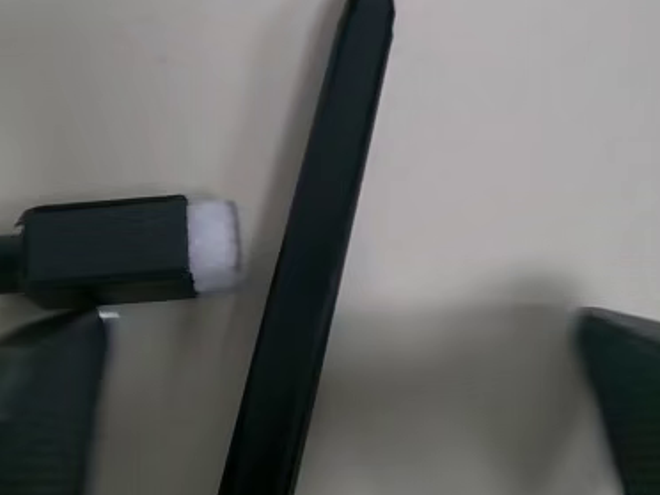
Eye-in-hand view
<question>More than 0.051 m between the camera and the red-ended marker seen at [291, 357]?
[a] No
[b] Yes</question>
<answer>[b]</answer>
